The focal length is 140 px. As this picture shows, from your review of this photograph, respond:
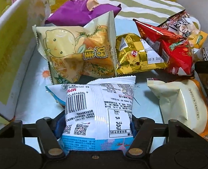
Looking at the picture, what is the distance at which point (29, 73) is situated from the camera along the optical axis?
215 millimetres

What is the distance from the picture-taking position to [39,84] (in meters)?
0.207

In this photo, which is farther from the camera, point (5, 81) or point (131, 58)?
point (131, 58)

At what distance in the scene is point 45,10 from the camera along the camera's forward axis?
255 mm

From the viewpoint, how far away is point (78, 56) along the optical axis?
15.1cm

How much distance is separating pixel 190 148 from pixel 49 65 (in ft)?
0.562

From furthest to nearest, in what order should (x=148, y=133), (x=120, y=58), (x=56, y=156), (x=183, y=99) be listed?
(x=120, y=58)
(x=183, y=99)
(x=148, y=133)
(x=56, y=156)

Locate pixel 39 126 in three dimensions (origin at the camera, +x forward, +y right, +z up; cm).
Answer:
(8.6, -4.6, -3.1)

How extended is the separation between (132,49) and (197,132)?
0.499 ft

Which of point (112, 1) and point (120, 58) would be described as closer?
point (120, 58)

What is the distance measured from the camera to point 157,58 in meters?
0.196

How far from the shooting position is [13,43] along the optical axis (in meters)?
0.150

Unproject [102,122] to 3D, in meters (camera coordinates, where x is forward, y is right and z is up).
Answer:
(0.110, -0.001, -0.031)

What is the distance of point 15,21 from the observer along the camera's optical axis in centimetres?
13.9

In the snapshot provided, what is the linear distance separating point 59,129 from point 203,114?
17.3 cm

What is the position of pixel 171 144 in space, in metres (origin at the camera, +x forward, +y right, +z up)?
(0.064, 0.038, -0.033)

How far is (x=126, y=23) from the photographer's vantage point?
309mm

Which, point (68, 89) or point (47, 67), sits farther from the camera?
point (47, 67)

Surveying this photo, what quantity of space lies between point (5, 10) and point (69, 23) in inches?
10.48

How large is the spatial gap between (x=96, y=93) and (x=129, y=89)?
0.036m

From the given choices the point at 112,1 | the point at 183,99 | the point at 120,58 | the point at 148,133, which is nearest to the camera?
the point at 148,133

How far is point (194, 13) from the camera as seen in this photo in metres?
0.823

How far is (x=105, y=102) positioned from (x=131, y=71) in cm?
8.4
